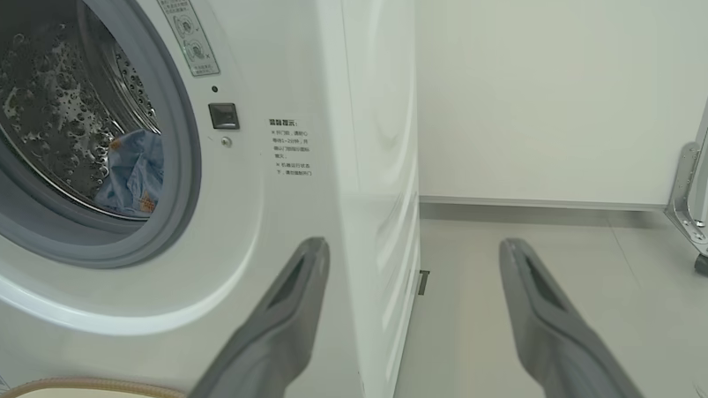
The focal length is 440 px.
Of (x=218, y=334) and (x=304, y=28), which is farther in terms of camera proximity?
(x=218, y=334)

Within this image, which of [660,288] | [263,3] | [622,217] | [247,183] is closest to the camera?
[263,3]

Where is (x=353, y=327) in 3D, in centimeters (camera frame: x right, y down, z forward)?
(-0.1, 13.2, 43.0)

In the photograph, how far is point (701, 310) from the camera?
0.74 m

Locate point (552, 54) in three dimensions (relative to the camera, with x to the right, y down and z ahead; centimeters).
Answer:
(41.0, -29.9, 87.6)

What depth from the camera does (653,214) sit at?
106.7cm

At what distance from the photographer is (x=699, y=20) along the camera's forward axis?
78.3 centimetres

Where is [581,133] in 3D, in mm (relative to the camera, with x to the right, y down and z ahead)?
(509, -148, 927)

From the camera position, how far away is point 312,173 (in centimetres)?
36.7

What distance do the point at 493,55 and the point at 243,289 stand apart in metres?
0.73

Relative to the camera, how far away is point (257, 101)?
0.35 metres

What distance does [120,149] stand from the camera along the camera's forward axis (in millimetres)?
614

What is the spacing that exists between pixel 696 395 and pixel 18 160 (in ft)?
3.35

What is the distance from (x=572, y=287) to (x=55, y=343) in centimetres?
89.6

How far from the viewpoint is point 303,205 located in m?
0.38

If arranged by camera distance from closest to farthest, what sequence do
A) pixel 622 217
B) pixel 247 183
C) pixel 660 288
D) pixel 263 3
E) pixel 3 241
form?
pixel 263 3
pixel 247 183
pixel 3 241
pixel 660 288
pixel 622 217

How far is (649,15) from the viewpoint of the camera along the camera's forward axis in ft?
2.63

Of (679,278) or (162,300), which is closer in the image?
(162,300)

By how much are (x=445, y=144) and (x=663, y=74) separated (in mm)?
471

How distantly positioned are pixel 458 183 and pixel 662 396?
0.62 meters

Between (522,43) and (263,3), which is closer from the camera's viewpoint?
(263,3)

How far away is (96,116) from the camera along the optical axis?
81.3 cm

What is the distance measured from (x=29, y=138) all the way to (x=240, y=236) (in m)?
0.47
